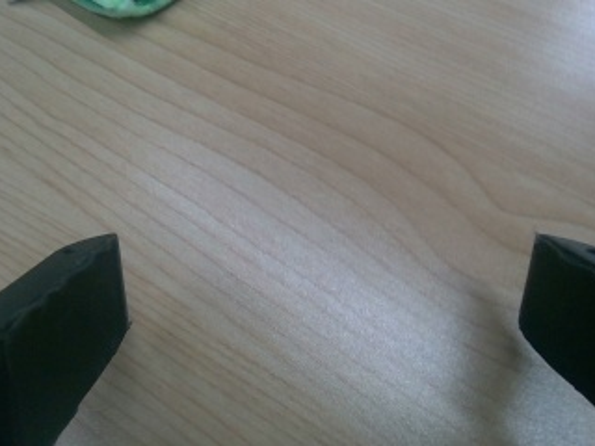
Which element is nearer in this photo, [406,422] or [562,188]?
[406,422]

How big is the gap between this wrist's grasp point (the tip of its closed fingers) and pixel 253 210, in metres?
0.022

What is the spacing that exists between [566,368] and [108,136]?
0.453 ft

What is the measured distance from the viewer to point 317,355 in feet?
0.335

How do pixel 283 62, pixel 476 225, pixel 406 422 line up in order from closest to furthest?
1. pixel 406 422
2. pixel 476 225
3. pixel 283 62

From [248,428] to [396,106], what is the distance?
0.107 metres

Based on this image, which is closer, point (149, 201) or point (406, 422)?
point (406, 422)

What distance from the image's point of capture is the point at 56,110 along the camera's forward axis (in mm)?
137

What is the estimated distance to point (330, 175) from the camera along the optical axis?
0.125 metres

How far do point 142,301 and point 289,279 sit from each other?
0.132ft

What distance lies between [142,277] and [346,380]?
2.41 inches

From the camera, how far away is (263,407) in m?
0.097

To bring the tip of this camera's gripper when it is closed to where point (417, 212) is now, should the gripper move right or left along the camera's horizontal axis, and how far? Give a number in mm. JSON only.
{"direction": "right", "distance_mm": 29}

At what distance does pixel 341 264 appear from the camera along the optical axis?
113 mm

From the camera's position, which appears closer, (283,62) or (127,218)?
(127,218)

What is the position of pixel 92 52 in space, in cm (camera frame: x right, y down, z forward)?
(-7.8, -6.4, 15.0)

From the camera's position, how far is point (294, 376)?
100 mm

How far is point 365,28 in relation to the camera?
153mm

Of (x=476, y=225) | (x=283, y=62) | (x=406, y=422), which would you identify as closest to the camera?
(x=406, y=422)

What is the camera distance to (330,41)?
15.0 centimetres

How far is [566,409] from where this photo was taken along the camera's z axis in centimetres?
9.6

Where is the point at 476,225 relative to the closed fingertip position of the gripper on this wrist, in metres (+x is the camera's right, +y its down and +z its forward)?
(0.046, -0.006, 0.005)

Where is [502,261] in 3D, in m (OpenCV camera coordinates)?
(0.056, 0.010, 0.113)

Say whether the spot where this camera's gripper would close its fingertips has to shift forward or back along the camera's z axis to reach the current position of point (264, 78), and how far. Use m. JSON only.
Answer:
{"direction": "forward", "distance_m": 0.030}

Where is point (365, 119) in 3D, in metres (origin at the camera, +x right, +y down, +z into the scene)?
(0.022, -0.034, 0.134)

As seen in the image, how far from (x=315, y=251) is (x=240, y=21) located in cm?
10.0

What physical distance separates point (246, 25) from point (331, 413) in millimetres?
138
